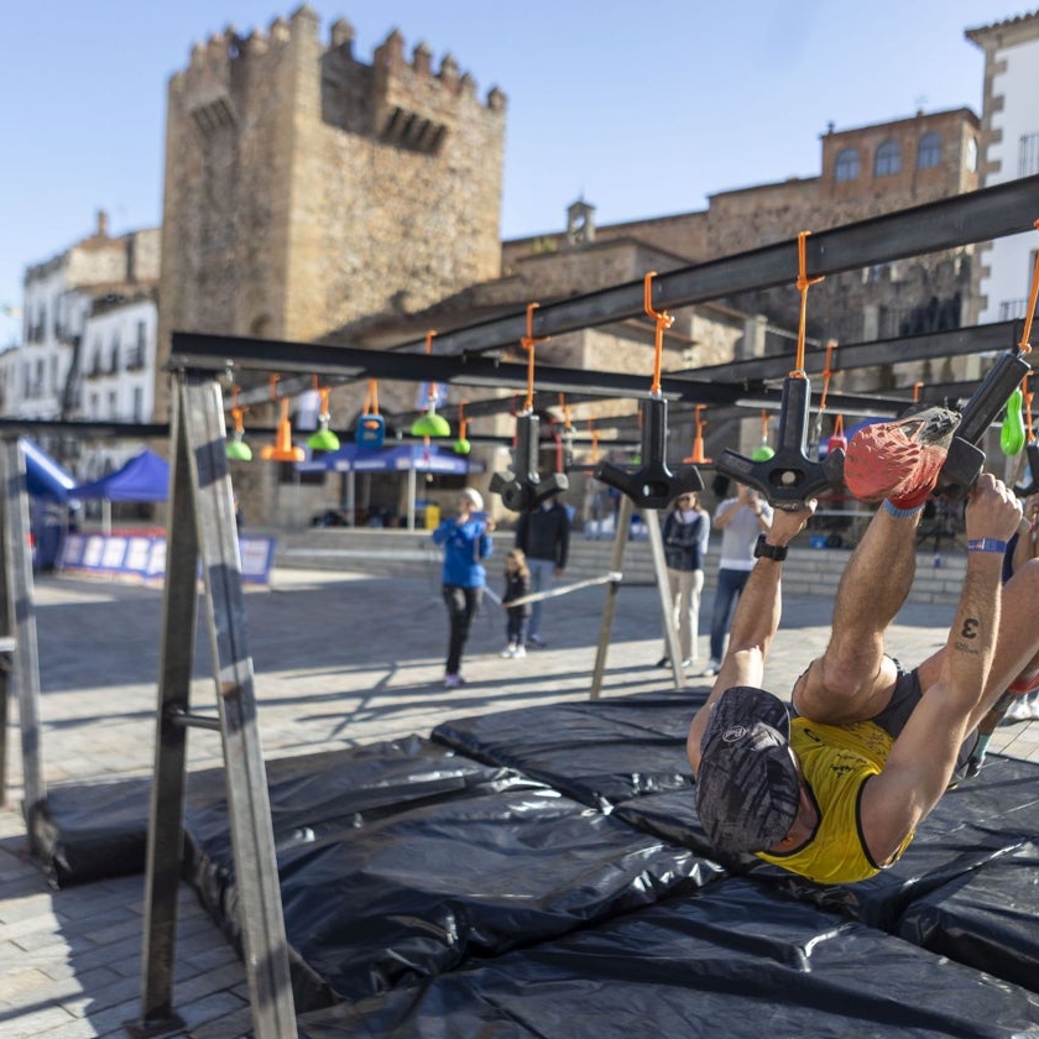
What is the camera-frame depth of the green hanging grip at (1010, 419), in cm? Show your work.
Opposite edges: (1015, 389), (1015, 456)
Physical size parallel to the image plane ≈ 29.5 cm
Size in the image = 456 - 389 = 67 px
Focal length ≈ 930 px
Distance = focal length · physical size / size in the image = 930 · 29.5 / 67 = 409.5 cm
